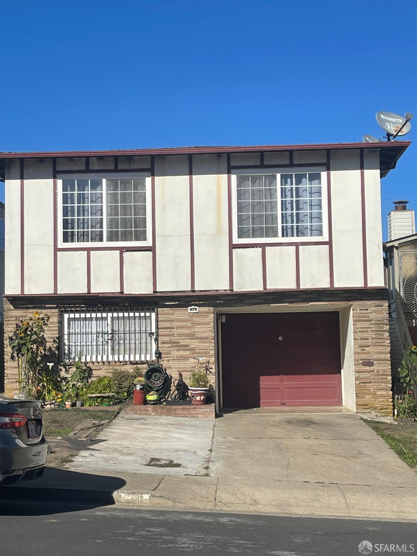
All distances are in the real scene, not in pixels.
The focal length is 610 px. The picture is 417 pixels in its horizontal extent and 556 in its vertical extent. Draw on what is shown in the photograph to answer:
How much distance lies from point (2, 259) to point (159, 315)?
8210 mm

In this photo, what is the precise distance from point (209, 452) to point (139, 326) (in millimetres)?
4552

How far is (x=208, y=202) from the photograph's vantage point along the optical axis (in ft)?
45.0

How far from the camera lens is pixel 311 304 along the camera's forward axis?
13617 mm

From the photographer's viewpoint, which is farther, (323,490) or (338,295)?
(338,295)

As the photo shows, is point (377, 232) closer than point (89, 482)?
No

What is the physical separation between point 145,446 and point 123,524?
12.8 ft

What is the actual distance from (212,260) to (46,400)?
4.80 meters

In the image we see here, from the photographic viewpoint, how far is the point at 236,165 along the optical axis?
13797mm

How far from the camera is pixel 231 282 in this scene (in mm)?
13539

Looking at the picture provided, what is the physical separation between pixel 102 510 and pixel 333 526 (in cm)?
258

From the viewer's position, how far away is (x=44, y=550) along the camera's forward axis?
17.0ft

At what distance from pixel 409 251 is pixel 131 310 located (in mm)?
6755

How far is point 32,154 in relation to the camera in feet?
44.4

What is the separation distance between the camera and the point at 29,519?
6.24 m

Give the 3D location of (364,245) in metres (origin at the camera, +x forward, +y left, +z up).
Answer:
(13.45, -3.48, 0.73)

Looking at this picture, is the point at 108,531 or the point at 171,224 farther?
the point at 171,224

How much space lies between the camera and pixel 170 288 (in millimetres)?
13570

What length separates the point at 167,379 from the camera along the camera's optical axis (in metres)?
13.4

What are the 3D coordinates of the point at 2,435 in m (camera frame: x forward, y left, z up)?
(6.12, 2.09, -1.59)

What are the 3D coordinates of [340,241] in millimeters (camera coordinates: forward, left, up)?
(13461, -2943, 812)

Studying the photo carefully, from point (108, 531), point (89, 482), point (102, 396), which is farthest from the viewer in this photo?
point (102, 396)

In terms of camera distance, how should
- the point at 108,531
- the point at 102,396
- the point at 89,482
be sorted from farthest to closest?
the point at 102,396 > the point at 89,482 > the point at 108,531
